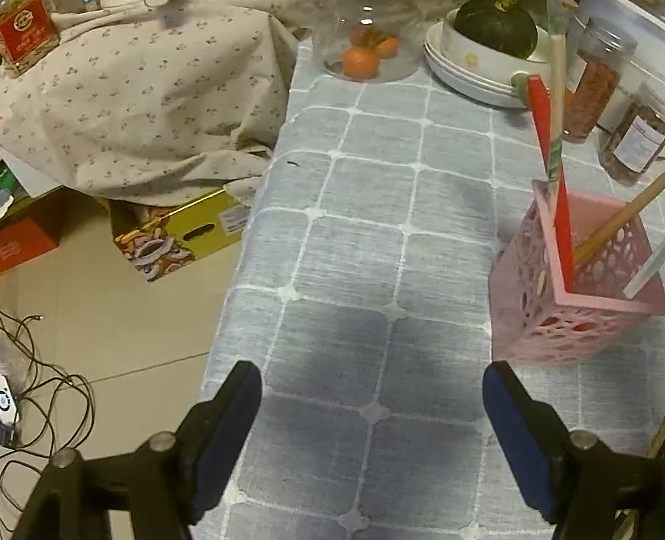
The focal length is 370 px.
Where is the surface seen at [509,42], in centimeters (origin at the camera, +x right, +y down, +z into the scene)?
(18.3, -24.9, 30.6)

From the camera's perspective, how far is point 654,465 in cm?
5.2

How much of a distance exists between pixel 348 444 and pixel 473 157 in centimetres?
27.1

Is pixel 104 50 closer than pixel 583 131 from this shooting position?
No

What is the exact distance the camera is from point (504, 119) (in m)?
0.351

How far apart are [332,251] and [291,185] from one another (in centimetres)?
7.6

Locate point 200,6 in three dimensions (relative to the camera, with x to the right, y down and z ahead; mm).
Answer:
(-182, -339, 364)

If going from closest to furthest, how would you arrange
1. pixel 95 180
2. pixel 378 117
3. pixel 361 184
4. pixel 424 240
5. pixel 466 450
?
pixel 466 450 < pixel 424 240 < pixel 361 184 < pixel 378 117 < pixel 95 180

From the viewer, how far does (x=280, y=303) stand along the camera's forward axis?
0.250 m

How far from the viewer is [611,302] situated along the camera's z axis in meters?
0.132

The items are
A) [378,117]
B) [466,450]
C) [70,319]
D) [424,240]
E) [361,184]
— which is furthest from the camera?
[70,319]

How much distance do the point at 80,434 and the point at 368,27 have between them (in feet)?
2.467

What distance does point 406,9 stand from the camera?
335mm

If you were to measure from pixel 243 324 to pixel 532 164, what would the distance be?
0.301 meters

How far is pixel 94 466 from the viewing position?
0.220ft

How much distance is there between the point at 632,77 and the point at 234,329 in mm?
462

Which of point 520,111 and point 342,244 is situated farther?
point 520,111

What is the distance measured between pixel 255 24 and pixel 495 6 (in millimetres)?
291

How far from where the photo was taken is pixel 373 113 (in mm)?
351

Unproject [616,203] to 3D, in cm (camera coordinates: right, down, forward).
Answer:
(16.5, -4.0, 16.5)

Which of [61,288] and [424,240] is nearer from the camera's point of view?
[424,240]

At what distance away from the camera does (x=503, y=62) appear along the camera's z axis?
302 mm

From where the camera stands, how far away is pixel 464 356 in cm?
22.5
